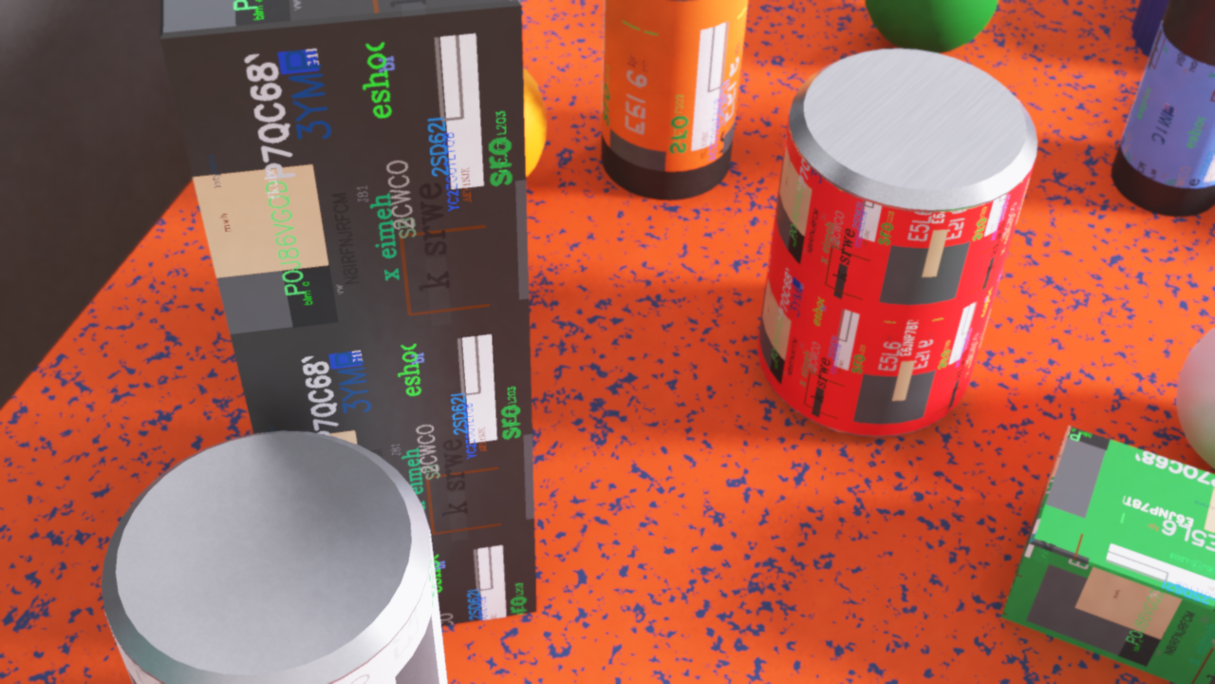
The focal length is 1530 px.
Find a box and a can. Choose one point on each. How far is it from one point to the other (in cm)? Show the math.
Box: at (378, 248), depth ~ 34.2 cm
Can: at (889, 237), depth ~ 44.2 cm
Offset across the image ~ 13.4 cm
Depth offset = 44.2 - 34.2 = 10.0 cm
Straight-line distance = sqrt(offset across the image**2 + depth offset**2) = sqrt(13.4**2 + 10.0**2) = 16.7 cm
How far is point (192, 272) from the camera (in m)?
0.559
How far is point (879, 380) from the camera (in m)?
0.487
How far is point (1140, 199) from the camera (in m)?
0.591
